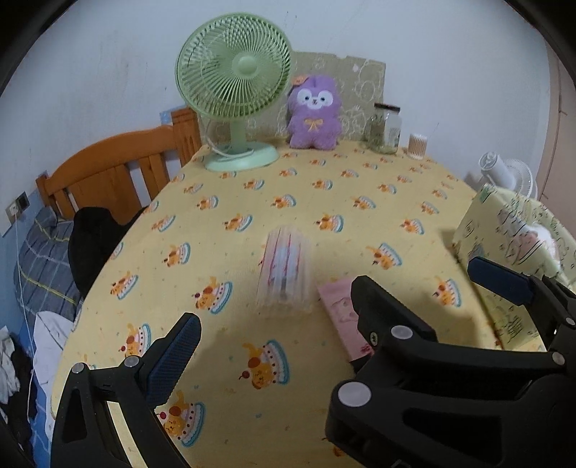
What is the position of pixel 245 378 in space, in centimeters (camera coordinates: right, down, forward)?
(-3.2, 8.9, 13.6)

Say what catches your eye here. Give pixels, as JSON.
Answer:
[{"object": "clear striped plastic packet", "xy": [284, 270]}]

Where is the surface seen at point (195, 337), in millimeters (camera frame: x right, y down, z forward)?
(-49, 44, 100)

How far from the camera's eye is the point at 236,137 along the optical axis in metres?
0.42

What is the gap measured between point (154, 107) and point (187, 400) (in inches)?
28.73

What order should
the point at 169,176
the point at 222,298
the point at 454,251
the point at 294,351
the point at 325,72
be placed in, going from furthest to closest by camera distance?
the point at 169,176, the point at 325,72, the point at 454,251, the point at 222,298, the point at 294,351

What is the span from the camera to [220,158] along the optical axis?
1.388ft

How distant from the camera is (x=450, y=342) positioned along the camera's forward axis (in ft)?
0.47

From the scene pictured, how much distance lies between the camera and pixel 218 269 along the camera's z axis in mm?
216

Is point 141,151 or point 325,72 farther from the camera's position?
point 141,151

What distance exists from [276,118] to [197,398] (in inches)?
25.57

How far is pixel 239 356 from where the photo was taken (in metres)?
0.15

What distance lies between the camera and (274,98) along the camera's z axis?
34.6cm

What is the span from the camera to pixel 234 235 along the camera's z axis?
256 mm

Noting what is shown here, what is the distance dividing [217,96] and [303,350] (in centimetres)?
36.5

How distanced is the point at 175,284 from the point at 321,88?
0.55 m

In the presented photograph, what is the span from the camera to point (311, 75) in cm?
45.9

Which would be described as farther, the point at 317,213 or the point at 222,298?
the point at 317,213
